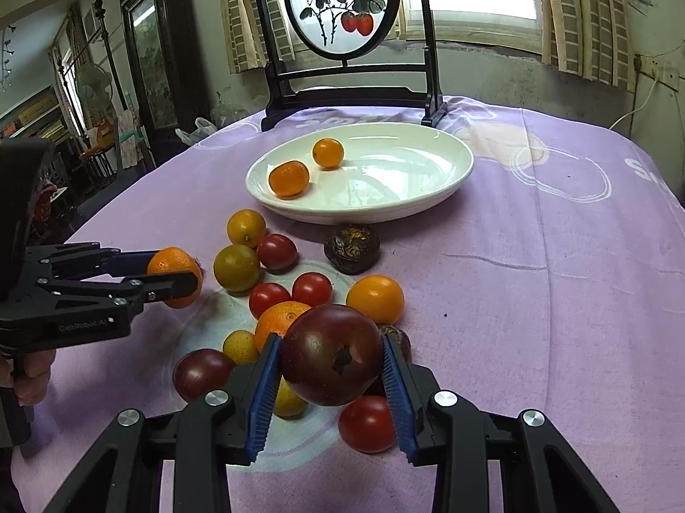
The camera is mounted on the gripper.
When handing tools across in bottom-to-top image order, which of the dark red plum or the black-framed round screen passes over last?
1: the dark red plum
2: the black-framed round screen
2: the black-framed round screen
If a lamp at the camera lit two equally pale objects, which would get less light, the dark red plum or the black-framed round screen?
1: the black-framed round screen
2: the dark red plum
1: the black-framed round screen
